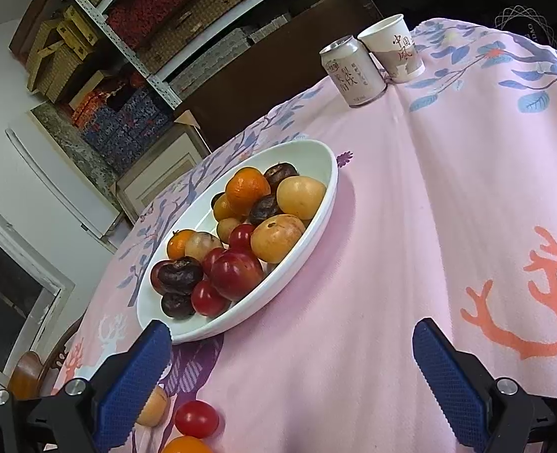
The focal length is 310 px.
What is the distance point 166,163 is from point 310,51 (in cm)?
79.6

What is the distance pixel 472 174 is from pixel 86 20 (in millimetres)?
1675

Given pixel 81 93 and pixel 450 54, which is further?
pixel 81 93

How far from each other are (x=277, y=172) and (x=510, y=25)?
1111 mm

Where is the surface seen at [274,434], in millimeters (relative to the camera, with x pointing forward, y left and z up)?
(151, 3, -121)

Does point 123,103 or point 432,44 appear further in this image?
point 123,103

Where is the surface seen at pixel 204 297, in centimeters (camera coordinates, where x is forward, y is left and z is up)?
(24.0, 6.0, -5.7)

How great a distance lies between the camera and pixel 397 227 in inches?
8.02

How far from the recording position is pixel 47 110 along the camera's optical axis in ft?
4.194

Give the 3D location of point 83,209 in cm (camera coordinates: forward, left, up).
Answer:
(138.0, 101.8, 9.4)

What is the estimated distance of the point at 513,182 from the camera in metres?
0.150

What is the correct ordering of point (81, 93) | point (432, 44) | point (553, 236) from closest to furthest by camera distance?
point (553, 236) < point (432, 44) < point (81, 93)

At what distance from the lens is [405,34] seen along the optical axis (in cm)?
31.7

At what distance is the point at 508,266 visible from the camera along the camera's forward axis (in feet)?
0.407

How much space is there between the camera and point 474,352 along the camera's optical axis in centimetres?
11.1

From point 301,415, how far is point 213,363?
3.93 inches

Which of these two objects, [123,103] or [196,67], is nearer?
[196,67]

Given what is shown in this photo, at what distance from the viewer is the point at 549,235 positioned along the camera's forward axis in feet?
0.376

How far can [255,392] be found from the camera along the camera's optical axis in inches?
7.19

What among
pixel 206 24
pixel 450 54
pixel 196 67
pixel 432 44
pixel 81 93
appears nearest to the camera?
pixel 450 54

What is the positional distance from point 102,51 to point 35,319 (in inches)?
53.74

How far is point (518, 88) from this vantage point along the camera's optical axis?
0.189 meters

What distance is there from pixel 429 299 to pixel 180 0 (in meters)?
1.219
